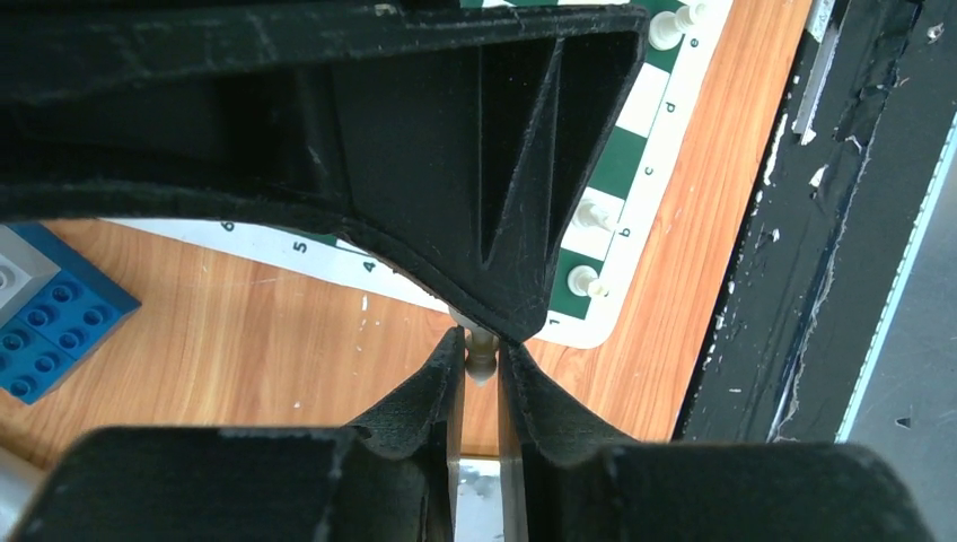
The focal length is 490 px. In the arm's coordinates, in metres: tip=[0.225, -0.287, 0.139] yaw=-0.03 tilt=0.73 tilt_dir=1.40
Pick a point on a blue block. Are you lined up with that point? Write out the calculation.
Blue block: pixel (37, 364)
Spot straight below the gripper: (453, 268)
Offset right in the picture: about -0.198 m
Offset up in the picture: about -0.041 m
Picture right, in the arm's axes = (cos(yaw), sin(yaw)) = (cos(-0.03), sin(-0.03)) = (1.000, -0.030)
Picture up, in the arm's axes = (-sin(yaw), cos(yaw)) = (0.030, 1.000)
Move = offset right * picture right + offset up * picture up = -0.198 * (1.000, -0.030) + (-0.041) * (0.030, 1.000) = (-0.199, -0.035) m
Target = tip + move = (0.225, -0.287) + (-0.199, -0.035) = (0.026, -0.322) m
Length of the move = sqrt((-0.199)^2 + (-0.035)^2) = 0.202 m
Lined up (within 0.02 m)? 0.202 >= 0.02, so no
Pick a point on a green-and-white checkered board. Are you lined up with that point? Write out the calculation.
Green-and-white checkered board: pixel (639, 157)
Spot straight below the gripper: (453, 268)
Offset right in the picture: about 0.106 m
Offset up in the picture: about 0.063 m
Picture right, in the arm's axes = (cos(yaw), sin(yaw)) = (cos(-0.03), sin(-0.03)) = (1.000, -0.030)
Picture up, in the arm's axes = (-sin(yaw), cos(yaw)) = (0.030, 1.000)
Move = offset right * picture right + offset up * picture up = 0.106 * (1.000, -0.030) + 0.063 * (0.030, 1.000) = (0.108, 0.060) m
Target = tip + move = (0.225, -0.287) + (0.108, 0.060) = (0.333, -0.227) m
Length of the move = sqrt(0.108^2 + 0.060^2) = 0.124 m
Lined up (within 0.02 m)? 0.124 >= 0.02, so no
